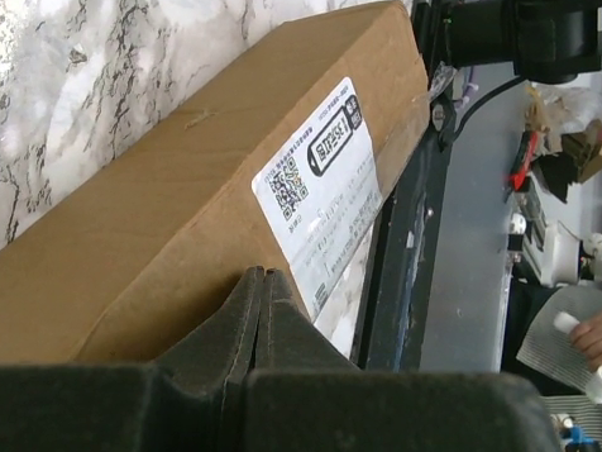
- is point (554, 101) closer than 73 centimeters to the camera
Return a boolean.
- false
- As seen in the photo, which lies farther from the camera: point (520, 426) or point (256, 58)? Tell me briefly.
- Point (256, 58) is more distant.
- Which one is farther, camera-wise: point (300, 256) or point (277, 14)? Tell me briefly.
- Point (277, 14) is the farther one.
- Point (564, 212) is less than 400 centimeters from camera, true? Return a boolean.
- true
